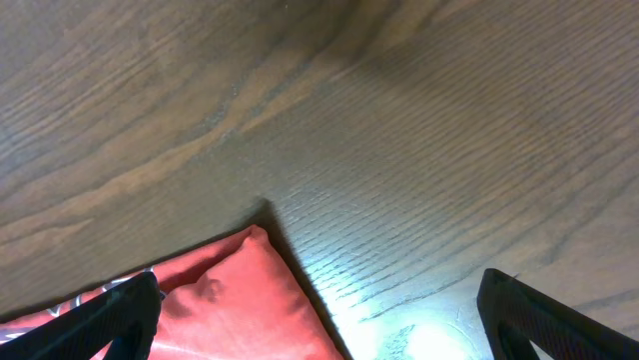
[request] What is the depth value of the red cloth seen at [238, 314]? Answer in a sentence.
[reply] The camera is separated from the red cloth by 24cm.
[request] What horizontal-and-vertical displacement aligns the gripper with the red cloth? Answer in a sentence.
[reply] The alignment correction needed for the red cloth in the tool frame is 6cm to the left and 12cm down.
